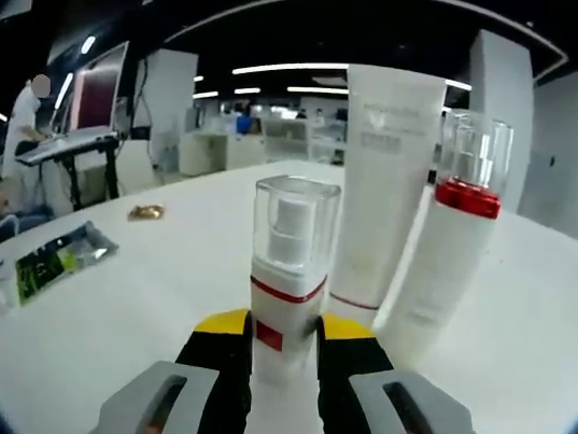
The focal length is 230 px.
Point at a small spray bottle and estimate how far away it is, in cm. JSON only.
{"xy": [296, 209], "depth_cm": 7.6}
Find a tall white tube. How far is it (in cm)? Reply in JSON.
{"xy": [394, 117], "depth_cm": 10.6}
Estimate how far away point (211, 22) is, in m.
2.714
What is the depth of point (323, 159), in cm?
205.2
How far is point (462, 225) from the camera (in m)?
0.085
